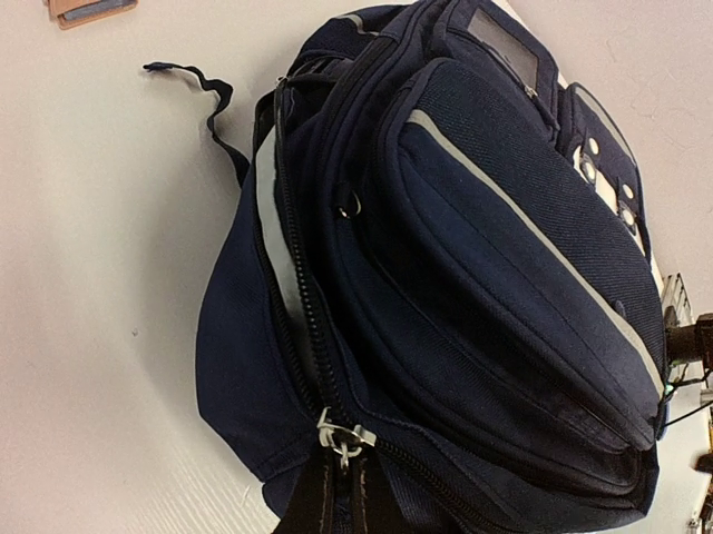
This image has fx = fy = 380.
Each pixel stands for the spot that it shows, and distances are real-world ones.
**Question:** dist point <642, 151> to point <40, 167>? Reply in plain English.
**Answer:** It's about 845 millimetres.

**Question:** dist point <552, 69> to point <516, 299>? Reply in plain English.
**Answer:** It's about 301 millimetres.

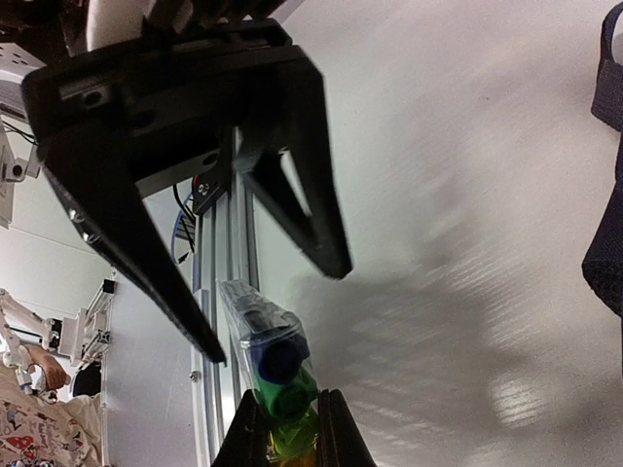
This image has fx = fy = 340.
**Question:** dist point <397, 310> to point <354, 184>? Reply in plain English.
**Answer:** It's about 92 millimetres.

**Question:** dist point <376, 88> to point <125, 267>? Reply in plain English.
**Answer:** It's about 216 millimetres.

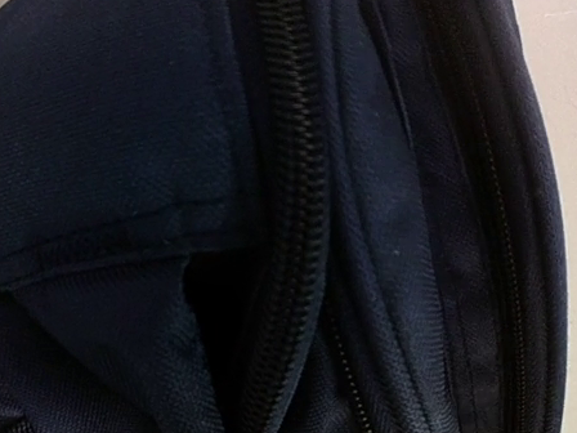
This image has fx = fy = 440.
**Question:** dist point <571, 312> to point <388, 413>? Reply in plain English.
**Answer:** It's about 736 millimetres.

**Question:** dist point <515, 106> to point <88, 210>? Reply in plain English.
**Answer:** It's about 93 millimetres.

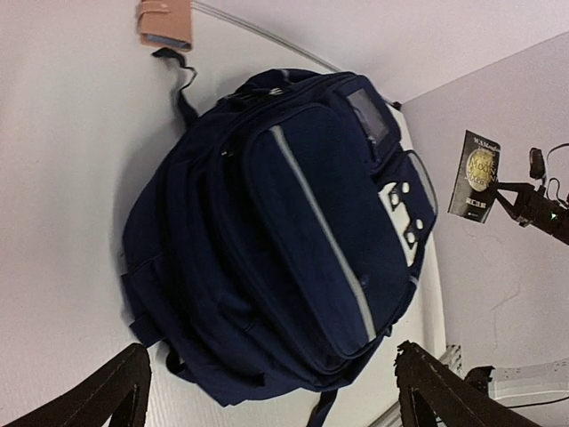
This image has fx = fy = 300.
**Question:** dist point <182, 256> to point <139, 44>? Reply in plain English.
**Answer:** It's about 289 millimetres.

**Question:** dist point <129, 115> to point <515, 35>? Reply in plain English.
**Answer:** It's about 862 millimetres.

